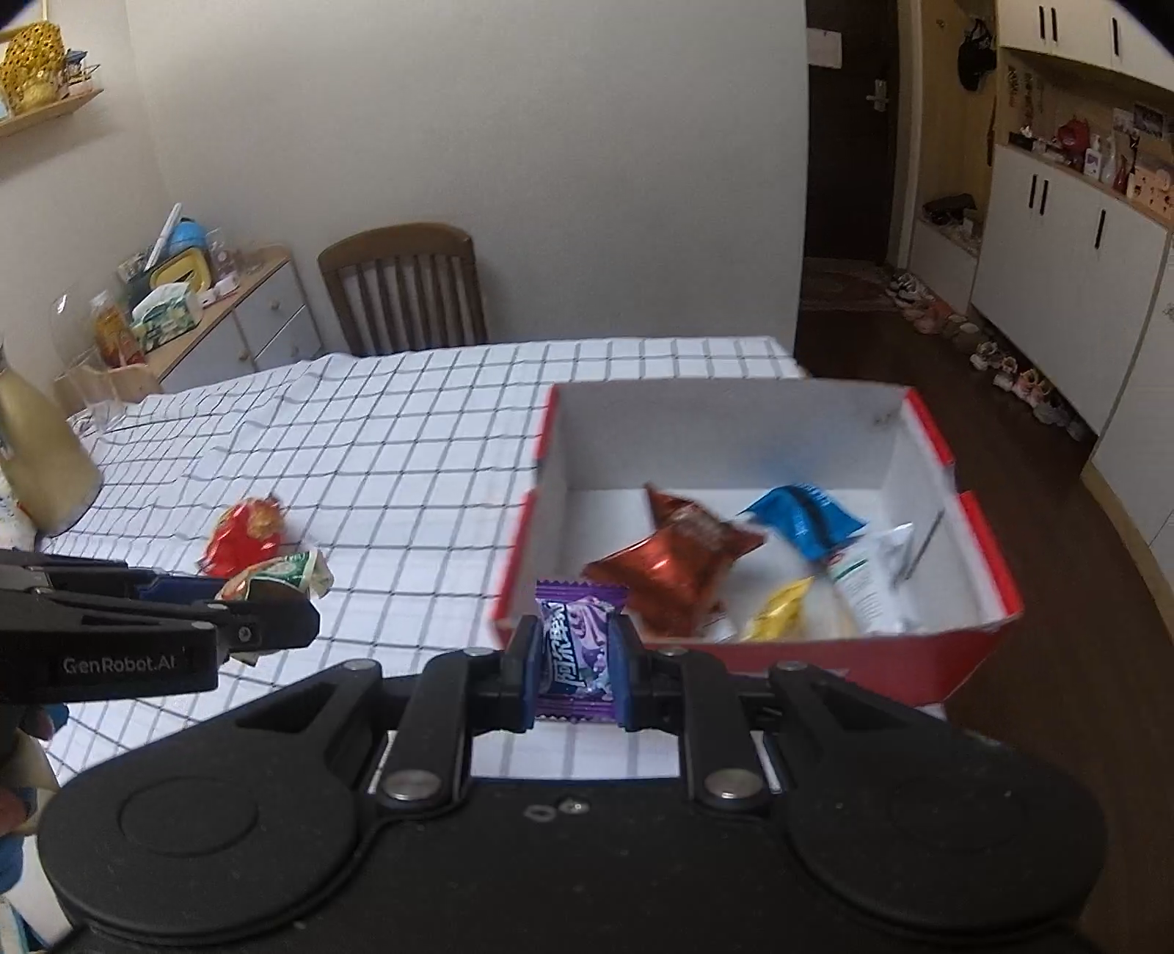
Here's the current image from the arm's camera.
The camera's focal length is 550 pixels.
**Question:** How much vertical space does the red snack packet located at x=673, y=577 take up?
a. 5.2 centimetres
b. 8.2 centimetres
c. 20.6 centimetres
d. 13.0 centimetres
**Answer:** b.

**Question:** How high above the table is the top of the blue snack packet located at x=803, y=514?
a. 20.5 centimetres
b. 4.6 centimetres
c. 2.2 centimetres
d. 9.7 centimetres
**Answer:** b.

